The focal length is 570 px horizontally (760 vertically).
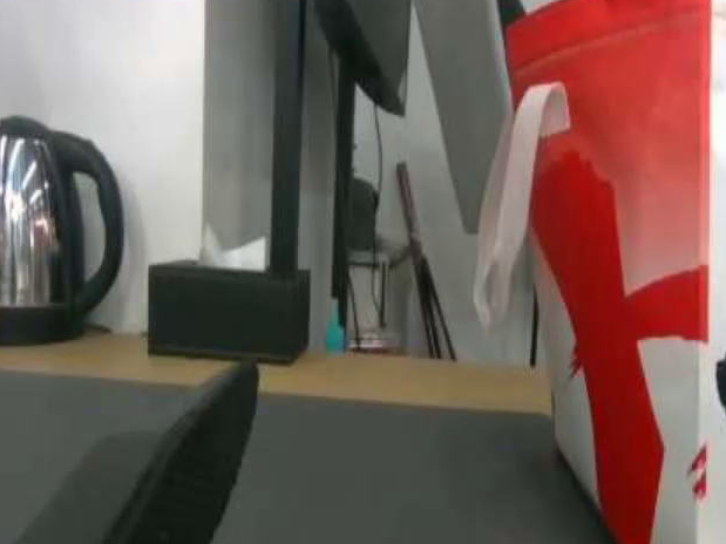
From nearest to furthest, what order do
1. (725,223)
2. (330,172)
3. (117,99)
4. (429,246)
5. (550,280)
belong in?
(725,223), (550,280), (117,99), (330,172), (429,246)

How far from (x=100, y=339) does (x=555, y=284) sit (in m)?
0.753

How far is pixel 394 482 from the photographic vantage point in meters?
0.479

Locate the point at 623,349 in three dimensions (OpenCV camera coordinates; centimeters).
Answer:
(15.3, 3.5, 31.7)

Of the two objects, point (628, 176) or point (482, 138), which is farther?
point (482, 138)

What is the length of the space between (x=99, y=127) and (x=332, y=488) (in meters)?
0.692

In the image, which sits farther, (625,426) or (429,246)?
(429,246)

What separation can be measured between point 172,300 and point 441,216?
240.6 cm

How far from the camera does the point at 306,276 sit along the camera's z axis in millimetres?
890

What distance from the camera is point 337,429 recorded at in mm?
594

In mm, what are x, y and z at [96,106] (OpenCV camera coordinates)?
(-402, -189, 958)

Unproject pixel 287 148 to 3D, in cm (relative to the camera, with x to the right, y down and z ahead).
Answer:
(-11.8, -15.1, 98.9)

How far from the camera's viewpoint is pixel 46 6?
959mm

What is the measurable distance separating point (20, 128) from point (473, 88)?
1.296 metres

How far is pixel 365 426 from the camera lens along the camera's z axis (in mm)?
605

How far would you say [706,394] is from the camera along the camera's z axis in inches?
10.92

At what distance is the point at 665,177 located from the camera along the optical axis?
0.972 feet

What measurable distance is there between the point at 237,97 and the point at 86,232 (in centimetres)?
28.9

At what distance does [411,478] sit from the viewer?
0.485 meters

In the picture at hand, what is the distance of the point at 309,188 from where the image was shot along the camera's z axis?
1227 mm

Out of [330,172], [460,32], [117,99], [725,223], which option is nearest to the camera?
[725,223]

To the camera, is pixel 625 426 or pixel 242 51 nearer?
pixel 625 426

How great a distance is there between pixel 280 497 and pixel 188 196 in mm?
581
